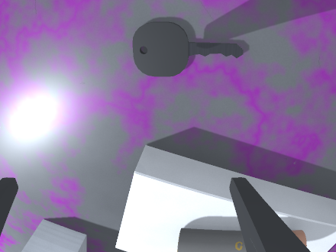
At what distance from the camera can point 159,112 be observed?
14.6 centimetres

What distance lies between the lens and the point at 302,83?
127 mm

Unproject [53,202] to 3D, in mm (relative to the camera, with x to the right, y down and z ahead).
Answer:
(-92, 63, 199)

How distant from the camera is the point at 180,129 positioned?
150mm

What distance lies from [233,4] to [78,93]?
97 mm

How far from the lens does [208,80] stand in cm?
13.4

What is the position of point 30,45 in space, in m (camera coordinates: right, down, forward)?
(-0.079, -0.047, 0.138)

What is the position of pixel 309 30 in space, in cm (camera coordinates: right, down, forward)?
(6.9, -4.5, 11.4)

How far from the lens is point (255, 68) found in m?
0.13

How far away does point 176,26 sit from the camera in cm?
12.0

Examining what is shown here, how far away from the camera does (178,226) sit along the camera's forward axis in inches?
5.85

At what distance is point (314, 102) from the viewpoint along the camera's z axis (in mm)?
130

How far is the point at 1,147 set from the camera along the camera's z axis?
181mm
